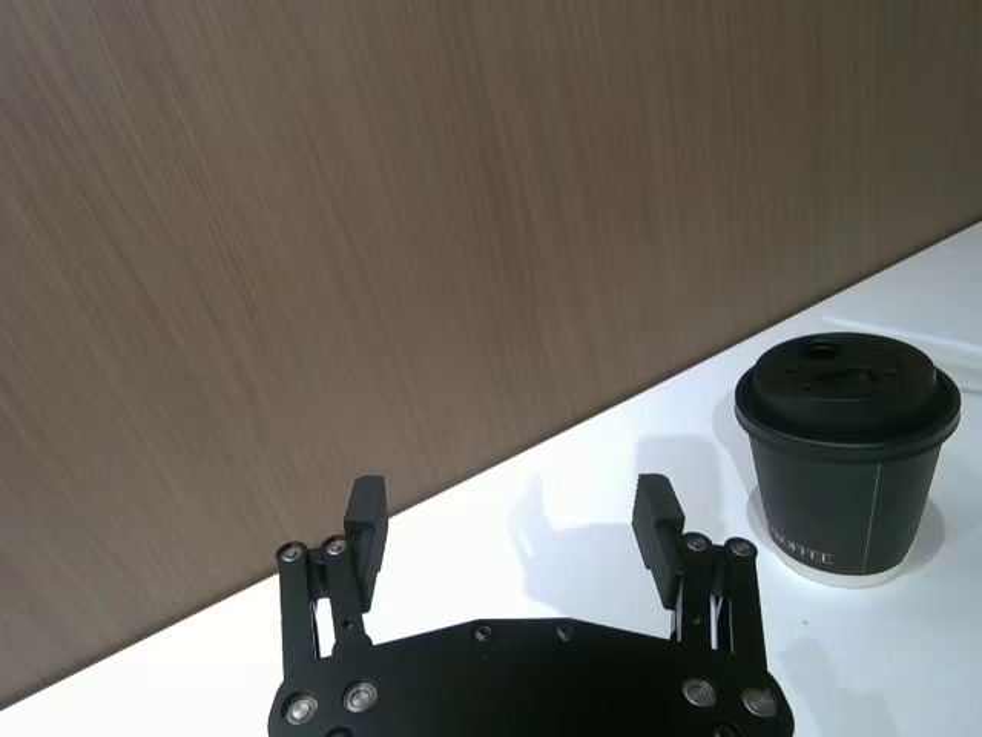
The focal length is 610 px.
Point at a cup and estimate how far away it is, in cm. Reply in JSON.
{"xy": [847, 446], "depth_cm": 24.1}
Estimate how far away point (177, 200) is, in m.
0.32
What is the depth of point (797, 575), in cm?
30.3
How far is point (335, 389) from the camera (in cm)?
39.0
